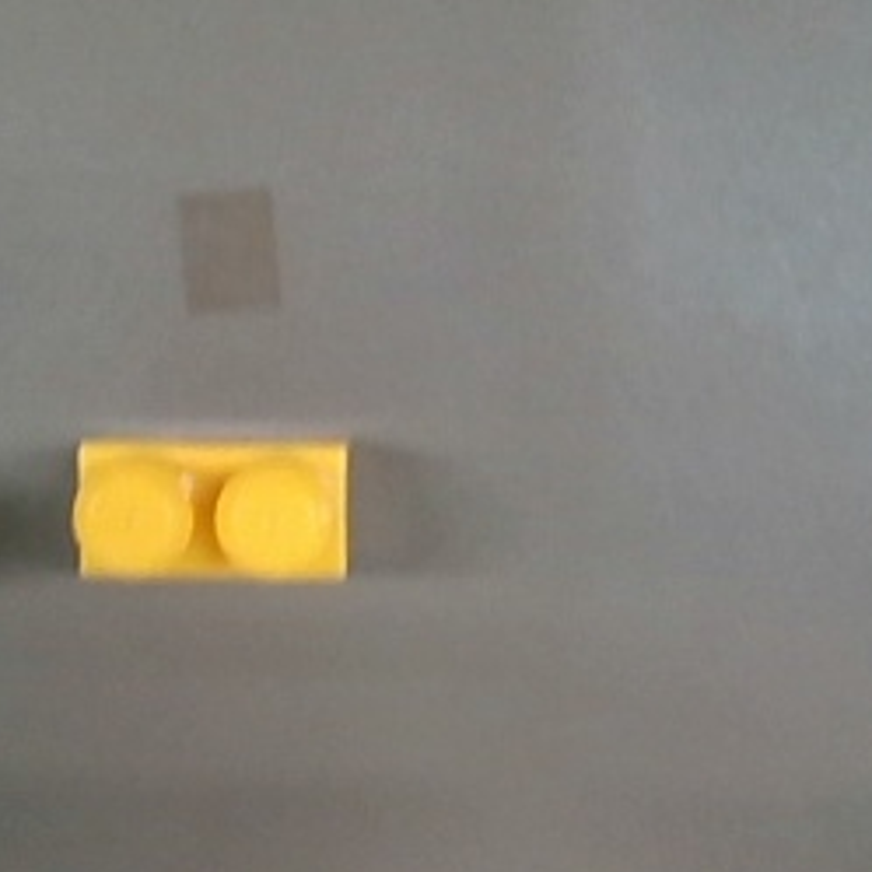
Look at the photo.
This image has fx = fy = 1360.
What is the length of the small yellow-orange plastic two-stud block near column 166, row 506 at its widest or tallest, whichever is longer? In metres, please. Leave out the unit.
0.060
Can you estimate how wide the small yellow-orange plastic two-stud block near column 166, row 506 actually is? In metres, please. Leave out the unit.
0.031
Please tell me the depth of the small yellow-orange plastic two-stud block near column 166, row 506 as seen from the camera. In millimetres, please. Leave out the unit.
303
